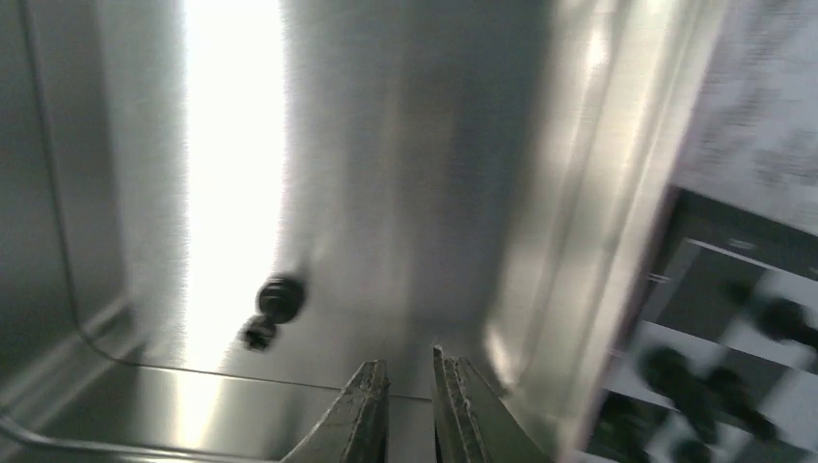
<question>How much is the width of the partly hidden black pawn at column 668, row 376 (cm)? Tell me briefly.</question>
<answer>My estimate is 1.4 cm.</answer>
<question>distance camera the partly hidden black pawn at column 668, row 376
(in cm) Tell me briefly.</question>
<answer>Somewhere near 15.1 cm.</answer>
